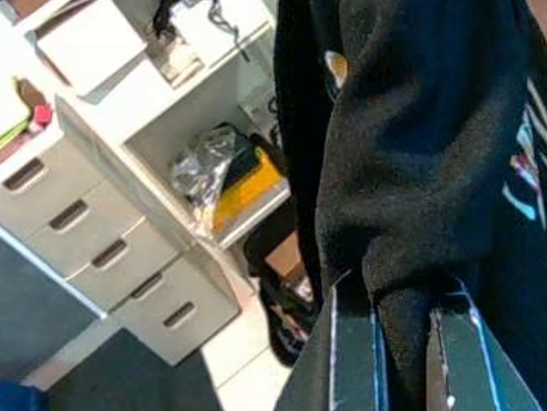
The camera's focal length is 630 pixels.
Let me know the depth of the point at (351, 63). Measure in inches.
4.6 in
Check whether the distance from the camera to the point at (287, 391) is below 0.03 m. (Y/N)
N
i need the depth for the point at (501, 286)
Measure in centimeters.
11.0 cm
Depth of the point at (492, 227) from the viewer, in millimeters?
105 mm
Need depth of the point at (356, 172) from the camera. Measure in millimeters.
99 mm
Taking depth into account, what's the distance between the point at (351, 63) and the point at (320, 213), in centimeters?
3.3 cm
